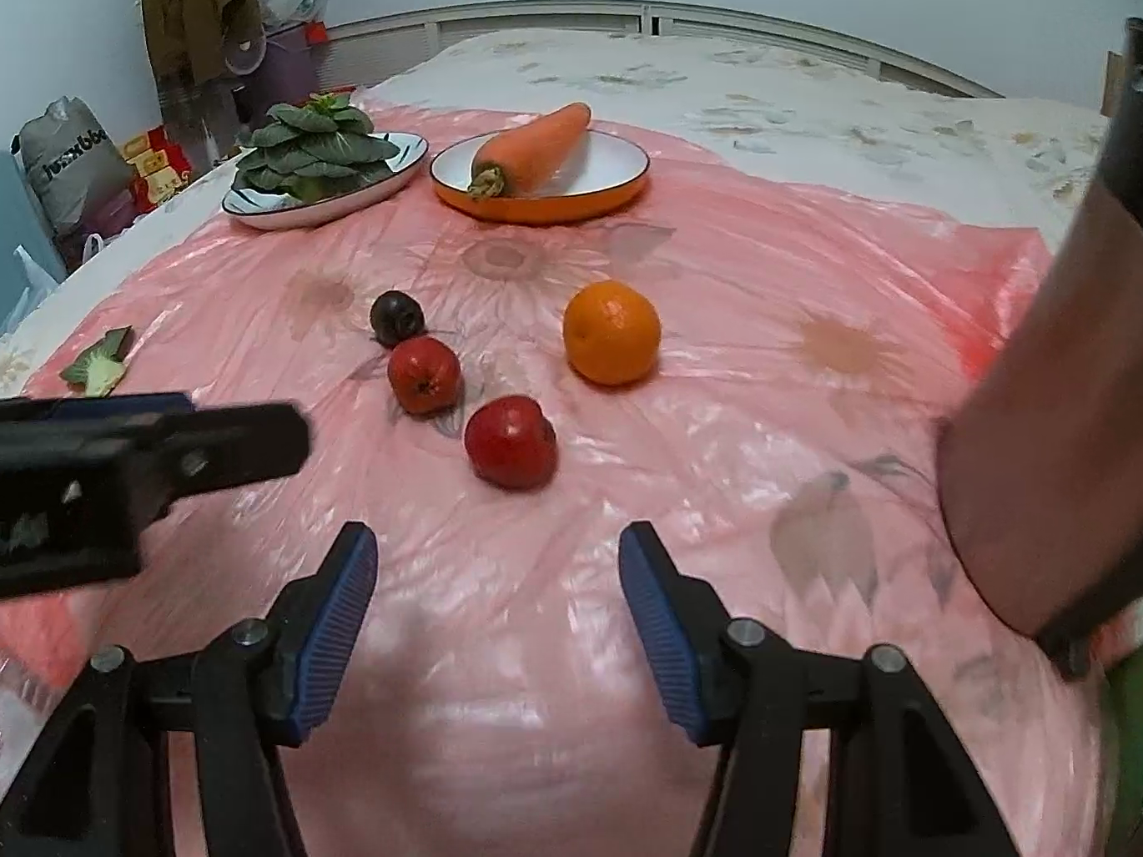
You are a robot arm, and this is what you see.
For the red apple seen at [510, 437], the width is 3.2 centimetres.
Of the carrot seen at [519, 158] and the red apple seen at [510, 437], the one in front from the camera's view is the red apple.
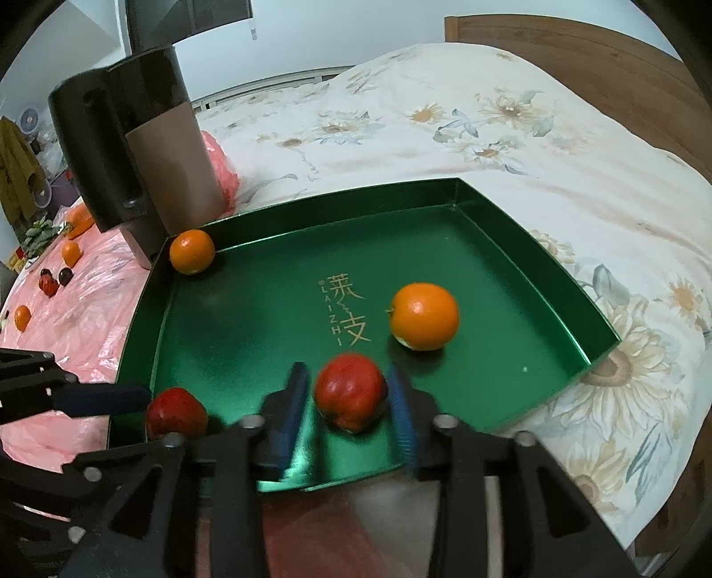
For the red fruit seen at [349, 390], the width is 2.9 centimetres.
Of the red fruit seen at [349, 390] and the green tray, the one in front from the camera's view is the red fruit.
